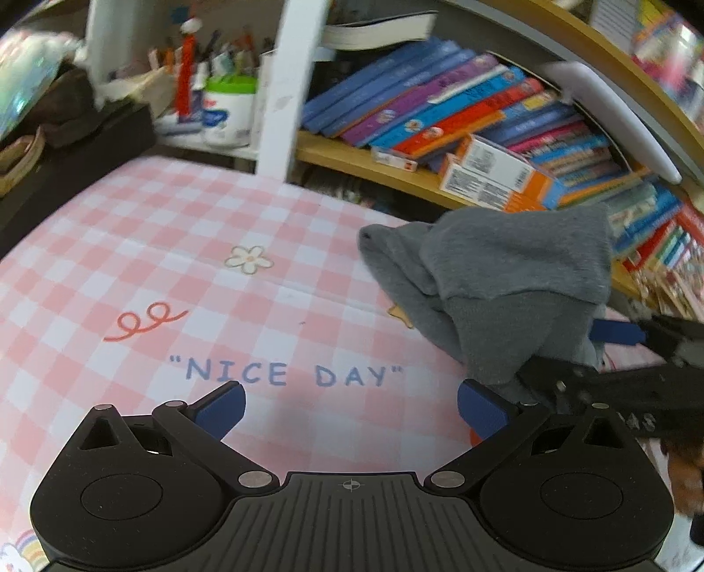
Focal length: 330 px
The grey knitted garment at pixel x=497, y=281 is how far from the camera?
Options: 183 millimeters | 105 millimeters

183 millimeters

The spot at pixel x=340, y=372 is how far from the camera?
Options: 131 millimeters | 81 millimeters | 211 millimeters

211 millimeters

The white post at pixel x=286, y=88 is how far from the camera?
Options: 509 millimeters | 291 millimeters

291 millimeters

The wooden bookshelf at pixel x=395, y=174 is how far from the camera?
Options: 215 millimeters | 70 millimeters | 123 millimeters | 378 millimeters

378 millimeters

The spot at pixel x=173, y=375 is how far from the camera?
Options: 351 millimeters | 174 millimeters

174 millimeters

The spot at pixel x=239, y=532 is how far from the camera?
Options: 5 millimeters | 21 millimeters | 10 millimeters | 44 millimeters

44 millimeters

